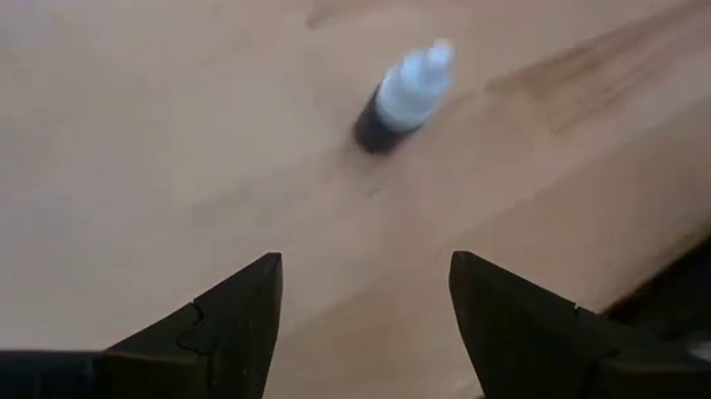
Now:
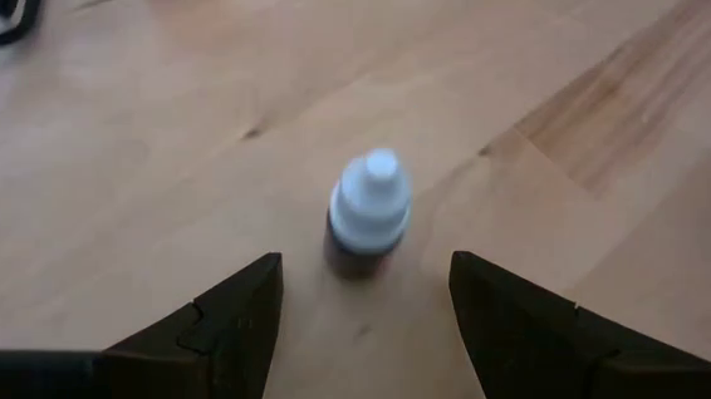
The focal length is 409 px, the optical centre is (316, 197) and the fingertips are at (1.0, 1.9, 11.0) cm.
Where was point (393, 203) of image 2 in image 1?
[435, 89]
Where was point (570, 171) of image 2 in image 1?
[549, 117]
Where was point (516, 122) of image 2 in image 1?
[519, 68]
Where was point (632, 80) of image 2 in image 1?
[612, 62]
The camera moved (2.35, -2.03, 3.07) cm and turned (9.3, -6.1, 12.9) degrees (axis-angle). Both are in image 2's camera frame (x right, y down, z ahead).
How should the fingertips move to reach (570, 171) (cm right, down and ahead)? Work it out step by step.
Same point in image 1: (549, 117)
Lens distortion: small
Corrected for the turn = (549, 117) rotated by (-9.3, 6.1, -12.9) degrees = (584, 124)
Shift in y = 124 - 171 = -47 px
Pixels from centre = 124 - 197 = -73 px
Depth = (focal length * move down - pixels from centre * move ahead) / shift = (409 * (-2.03) - (-73) * 3.07) / (-47) = (-830.27 - (-224.11)) / (-47) = -606.16 / (-47) = 12.9 cm
Right of the camera = (x - centre x) * depth / focal length = (570 - 316) * 12.9 / 409 = 8.0 cm
Down from the camera = (y - centre y) * depth / focal length = (171 - 197) * 12.9 / 409 = -0.8 cm
From the fingertips = (right, down, depth) - fingertips = (8.0, -0.8, 12.9) - (1.0, 1.9, 11.0) = (7.0, -2.7, 1.9) cm
Between the fingers? no
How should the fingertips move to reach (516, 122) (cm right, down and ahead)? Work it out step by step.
Same point in image 1: (519, 68)
Lens distortion: small
Corrected for the turn = (519, 68) rotated by (-9.3, 6.1, -12.9) degrees = (537, 86)
Shift in y = 86 - 122 = -36 px
Pixels from centre = 86 - 197 = -111 px
Depth = (focal length * move down - pixels from centre * move ahead) / shift = (409 * (-2.03) - (-111) * 3.07) / (-36) = (-830.27 - (-340.77)) / (-36) = -489.5 / (-36) = 13.6 cm
Right of the camera = (x - centre x) * depth / focal length = (516 - 316) * 13.6 / 409 = 6.7 cm
Down from the camera = (y - centre y) * depth / focal length = (122 - 197) * 13.6 / 409 = -2.5 cm
From the fingertips = (right, down, depth) - fingertips = (6.7, -2.5, 13.6) - (1.0, 1.9, 11.0) = (5.7, -4.4, 2.6) cm
Between the fingers? no
